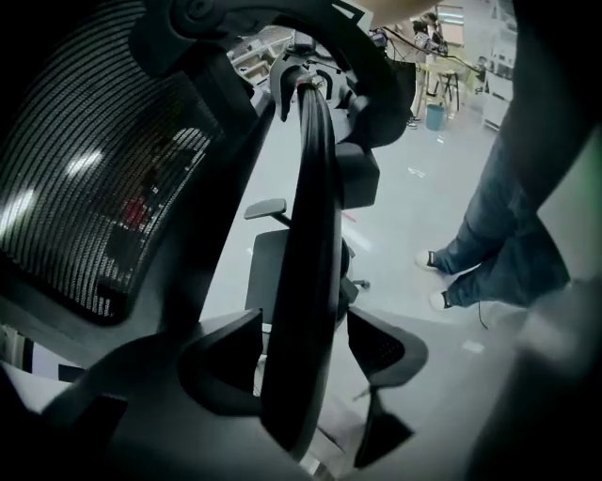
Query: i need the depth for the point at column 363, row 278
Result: I'd estimate 940 millimeters.
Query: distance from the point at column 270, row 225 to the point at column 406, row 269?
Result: It comes to 1312 millimeters.
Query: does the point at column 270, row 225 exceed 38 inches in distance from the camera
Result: yes
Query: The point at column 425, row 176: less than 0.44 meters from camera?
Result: no
